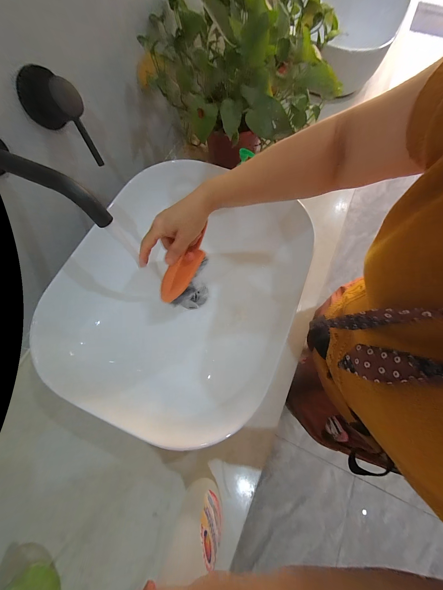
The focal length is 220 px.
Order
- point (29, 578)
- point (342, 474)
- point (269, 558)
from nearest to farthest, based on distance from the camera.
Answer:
point (29, 578) < point (269, 558) < point (342, 474)

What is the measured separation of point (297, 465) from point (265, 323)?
95.7cm

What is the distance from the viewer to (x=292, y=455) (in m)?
1.042

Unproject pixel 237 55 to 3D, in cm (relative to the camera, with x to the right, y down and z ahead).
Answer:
(2.8, -43.1, 39.7)

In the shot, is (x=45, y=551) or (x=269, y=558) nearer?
(x=45, y=551)

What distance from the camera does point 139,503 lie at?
38.2 centimetres

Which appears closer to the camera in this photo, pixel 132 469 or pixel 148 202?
pixel 132 469

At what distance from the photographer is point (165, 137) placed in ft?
1.919

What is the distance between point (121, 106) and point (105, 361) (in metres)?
0.504

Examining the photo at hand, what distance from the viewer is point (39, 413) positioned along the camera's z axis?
420mm

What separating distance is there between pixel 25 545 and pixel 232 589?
386 millimetres

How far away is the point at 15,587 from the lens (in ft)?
1.060

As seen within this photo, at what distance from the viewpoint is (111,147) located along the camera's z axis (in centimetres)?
48.5

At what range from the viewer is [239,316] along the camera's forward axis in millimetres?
465

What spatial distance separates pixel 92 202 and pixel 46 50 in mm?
264

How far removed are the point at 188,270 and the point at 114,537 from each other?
1.518ft

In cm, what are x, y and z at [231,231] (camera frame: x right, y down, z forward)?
(2.3, -15.0, 52.5)

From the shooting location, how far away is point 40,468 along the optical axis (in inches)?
15.32

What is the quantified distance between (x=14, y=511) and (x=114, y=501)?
0.518 ft

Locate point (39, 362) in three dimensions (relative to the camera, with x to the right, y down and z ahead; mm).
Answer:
(-271, 100, 328)

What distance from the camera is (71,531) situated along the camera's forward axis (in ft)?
1.198

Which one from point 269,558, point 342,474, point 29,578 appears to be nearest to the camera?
point 29,578

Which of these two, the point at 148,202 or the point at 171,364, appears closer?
the point at 171,364
